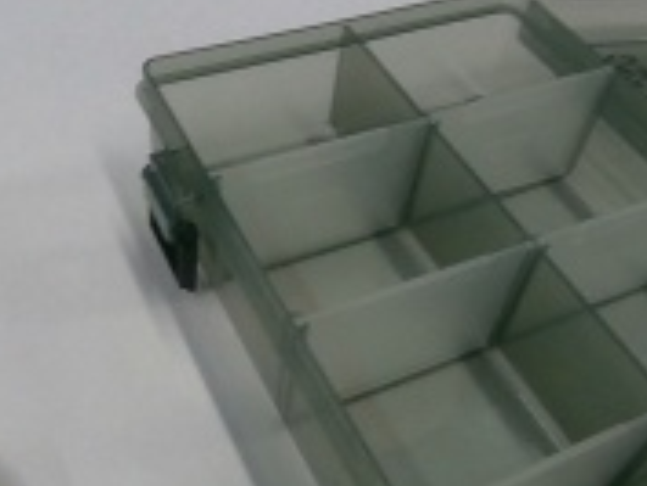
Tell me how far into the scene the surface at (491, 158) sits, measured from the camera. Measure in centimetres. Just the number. 24.2
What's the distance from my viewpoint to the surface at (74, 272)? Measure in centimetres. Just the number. 22.0
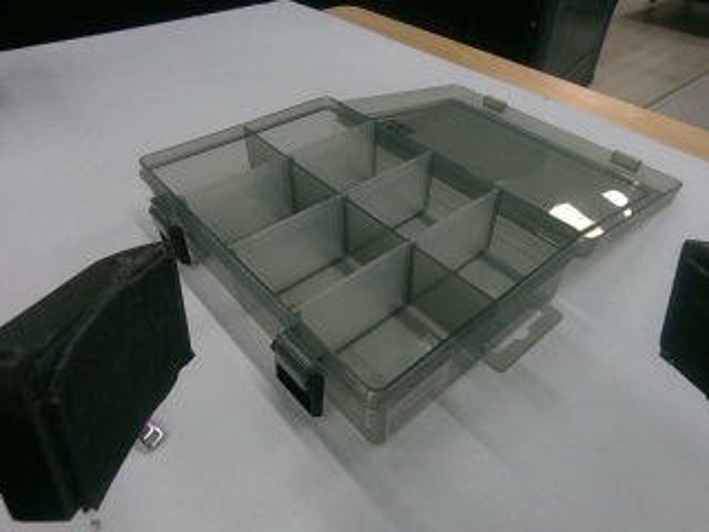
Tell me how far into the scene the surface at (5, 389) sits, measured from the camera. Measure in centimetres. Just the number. 5.4
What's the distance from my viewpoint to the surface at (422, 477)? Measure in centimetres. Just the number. 17.8
